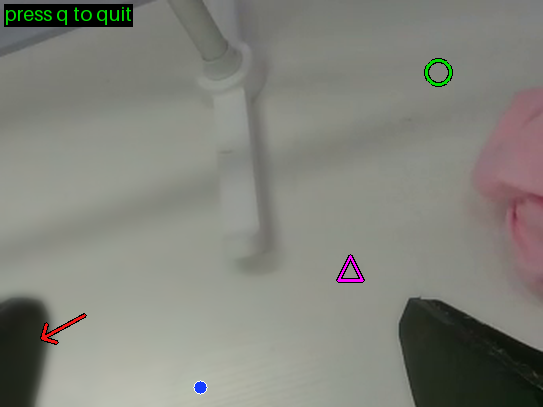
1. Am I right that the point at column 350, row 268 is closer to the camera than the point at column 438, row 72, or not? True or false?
true
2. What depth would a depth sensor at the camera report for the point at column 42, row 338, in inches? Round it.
6 inches
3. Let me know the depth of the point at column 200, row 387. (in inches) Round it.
17 inches
